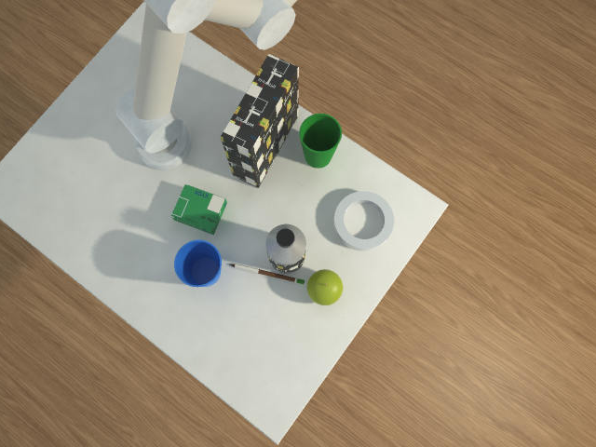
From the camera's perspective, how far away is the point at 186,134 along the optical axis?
1.093m

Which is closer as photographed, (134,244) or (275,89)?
(275,89)

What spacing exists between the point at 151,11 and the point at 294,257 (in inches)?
17.33

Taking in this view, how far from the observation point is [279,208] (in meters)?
1.094

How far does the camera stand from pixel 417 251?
2005mm

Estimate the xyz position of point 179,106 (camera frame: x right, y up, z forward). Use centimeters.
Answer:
(-24.3, 23.9, 114.6)

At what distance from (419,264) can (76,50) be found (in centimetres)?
155.0

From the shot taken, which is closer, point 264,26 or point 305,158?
point 264,26

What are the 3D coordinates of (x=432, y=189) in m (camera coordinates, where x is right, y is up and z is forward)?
(0.482, 0.122, 2.061)

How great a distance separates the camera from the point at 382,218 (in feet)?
3.573

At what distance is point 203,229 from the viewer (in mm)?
1062

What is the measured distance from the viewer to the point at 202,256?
1.059 m

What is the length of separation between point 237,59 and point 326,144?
121.2 centimetres

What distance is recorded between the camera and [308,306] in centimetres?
104.8

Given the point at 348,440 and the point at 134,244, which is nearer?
the point at 134,244

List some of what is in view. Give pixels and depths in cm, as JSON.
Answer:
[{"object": "pencil", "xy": [267, 273], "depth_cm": 105.5}, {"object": "box", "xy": [199, 209], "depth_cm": 106.2}, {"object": "bottle", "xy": [286, 248], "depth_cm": 93.3}]

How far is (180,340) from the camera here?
103.1cm

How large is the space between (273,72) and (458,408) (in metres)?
1.386
